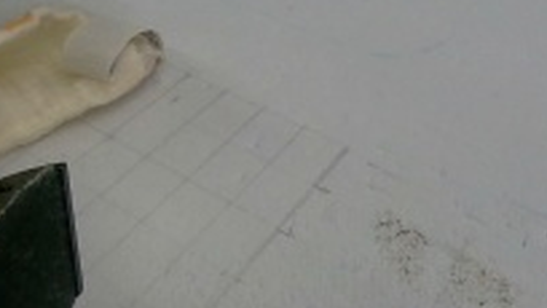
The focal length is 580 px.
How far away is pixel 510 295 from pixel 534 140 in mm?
77

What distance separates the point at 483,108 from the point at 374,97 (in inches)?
1.79

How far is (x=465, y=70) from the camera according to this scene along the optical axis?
26.0 cm

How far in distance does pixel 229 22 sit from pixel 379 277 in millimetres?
153

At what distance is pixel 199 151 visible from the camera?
0.219 meters

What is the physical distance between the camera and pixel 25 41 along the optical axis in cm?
23.1

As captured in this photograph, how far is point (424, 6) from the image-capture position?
0.977 ft

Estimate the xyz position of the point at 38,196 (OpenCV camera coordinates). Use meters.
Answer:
(-0.034, 0.006, 0.085)

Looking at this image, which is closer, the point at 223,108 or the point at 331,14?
the point at 223,108

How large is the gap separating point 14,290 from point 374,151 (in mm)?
164

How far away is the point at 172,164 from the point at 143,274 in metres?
0.048

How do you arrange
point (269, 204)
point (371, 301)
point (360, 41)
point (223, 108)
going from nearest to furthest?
point (371, 301) → point (269, 204) → point (223, 108) → point (360, 41)

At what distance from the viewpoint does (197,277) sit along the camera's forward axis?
180mm

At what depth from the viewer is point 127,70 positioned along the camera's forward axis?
242 mm

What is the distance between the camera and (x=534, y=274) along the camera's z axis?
18.4 cm

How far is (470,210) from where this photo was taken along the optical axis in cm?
20.2

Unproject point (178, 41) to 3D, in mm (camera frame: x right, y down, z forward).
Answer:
(-44, -52, 270)

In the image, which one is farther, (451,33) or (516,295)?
(451,33)

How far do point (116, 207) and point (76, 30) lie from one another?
8.7cm

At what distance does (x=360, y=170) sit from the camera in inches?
8.45

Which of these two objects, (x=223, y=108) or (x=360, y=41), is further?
(x=360, y=41)

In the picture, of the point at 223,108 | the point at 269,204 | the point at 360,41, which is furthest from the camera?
the point at 360,41

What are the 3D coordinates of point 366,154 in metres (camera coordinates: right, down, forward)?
(0.035, 0.000, 0.221)
